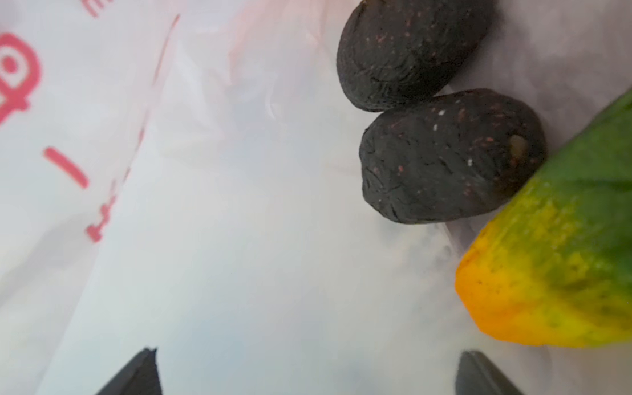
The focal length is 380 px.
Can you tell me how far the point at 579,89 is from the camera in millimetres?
130

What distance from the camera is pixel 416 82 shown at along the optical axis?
16.4 cm

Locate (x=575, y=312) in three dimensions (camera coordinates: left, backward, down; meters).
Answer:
(-0.064, -0.100, 0.026)

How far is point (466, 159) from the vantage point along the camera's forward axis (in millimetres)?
143

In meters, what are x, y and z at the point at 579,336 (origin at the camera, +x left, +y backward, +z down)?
(-0.068, -0.104, 0.033)

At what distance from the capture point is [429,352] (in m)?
0.24

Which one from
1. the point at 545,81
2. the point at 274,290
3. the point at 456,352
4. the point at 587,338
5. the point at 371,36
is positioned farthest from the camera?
the point at 274,290

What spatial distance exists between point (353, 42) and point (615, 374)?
15.7 centimetres

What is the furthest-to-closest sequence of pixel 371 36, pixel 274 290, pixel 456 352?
pixel 274 290 > pixel 456 352 > pixel 371 36

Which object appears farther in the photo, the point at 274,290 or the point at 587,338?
the point at 274,290

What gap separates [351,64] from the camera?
0.18 m

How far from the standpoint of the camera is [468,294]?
0.14 metres

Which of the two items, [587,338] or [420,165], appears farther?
[420,165]

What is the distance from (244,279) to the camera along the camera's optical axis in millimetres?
323

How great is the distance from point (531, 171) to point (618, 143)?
0.05 metres

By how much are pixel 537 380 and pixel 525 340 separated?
66 millimetres

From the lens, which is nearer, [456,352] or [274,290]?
[456,352]

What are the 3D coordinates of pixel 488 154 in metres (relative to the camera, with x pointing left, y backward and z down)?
(-0.061, -0.138, -0.015)

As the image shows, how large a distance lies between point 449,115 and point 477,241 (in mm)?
47

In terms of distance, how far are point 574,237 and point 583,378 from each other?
0.09 m

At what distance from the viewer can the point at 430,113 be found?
6.01 inches

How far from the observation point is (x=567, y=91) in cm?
13.5

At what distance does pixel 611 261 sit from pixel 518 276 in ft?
0.08
